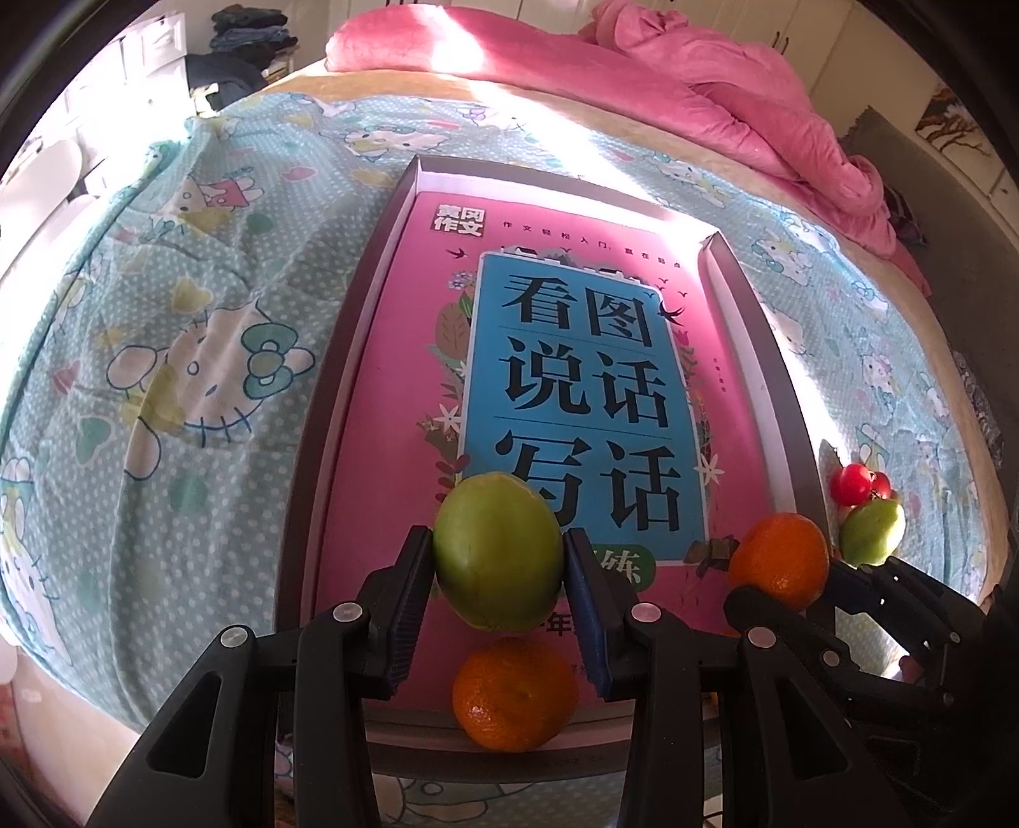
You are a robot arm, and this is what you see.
> Splitting the image down the middle, would the left piece hold more or less of the tray located at x=332, y=408 than the right piece?
more
> Which wording, farther from or closer to, turns 'the pink book is ___ the lens than the green fruit located at x=498, y=551' into a correct statement?
farther from
> If the robot collected items in top-down order as shown in the photo, which of the pink book or the green fruit located at x=498, y=551 would be collected earlier?
the pink book
